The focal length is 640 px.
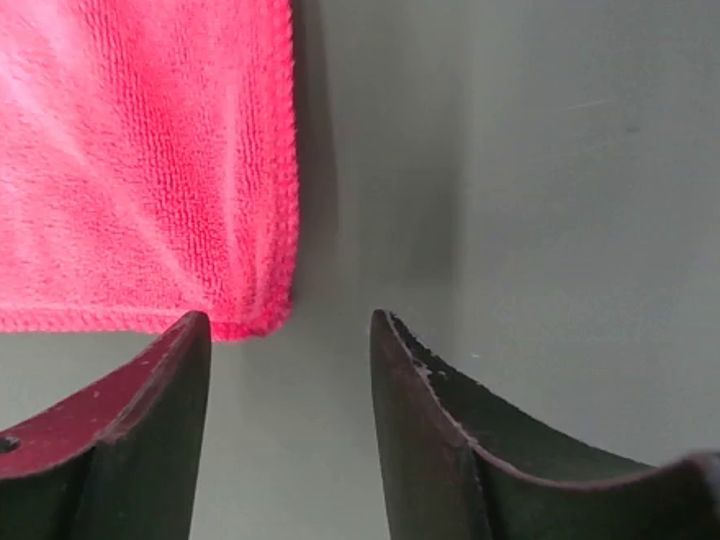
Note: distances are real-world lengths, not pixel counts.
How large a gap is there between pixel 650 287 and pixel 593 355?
0.021m

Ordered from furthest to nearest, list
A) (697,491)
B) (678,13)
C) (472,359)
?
1. (472,359)
2. (678,13)
3. (697,491)

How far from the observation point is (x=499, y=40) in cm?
14.2

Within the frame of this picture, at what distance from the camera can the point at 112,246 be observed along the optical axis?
6.58 inches

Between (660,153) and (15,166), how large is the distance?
160 mm

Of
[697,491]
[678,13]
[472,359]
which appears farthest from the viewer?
[472,359]

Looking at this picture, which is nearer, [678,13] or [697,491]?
[697,491]

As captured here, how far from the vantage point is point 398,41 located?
14.5cm

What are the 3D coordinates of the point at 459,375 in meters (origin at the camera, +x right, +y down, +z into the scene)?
(0.016, 0.017, 0.105)

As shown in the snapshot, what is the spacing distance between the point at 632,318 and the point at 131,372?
11.5 centimetres

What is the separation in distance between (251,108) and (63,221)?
6.3 centimetres

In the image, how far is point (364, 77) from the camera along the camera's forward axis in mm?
148

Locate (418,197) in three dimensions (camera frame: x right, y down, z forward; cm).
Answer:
(1.4, -1.8, 15.4)

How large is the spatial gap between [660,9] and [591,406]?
0.093m

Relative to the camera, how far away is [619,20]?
13.9 centimetres

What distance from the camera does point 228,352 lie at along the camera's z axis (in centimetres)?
17.2

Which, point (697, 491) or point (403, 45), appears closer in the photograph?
point (697, 491)

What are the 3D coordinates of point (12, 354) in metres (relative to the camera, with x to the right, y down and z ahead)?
(-0.103, 0.025, 0.182)

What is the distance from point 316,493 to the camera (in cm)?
18.1

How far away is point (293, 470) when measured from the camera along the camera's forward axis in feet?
0.591

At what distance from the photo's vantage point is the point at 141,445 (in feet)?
0.269

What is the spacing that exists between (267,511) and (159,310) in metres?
0.066
